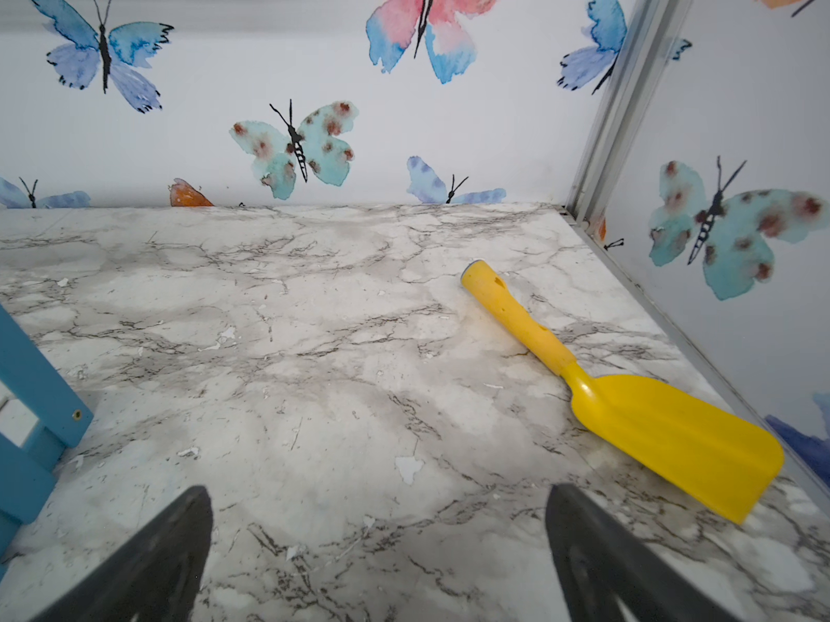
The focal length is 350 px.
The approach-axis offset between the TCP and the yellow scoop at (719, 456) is 71 mm.
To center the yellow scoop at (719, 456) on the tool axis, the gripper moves 183 mm right and 59 mm down.
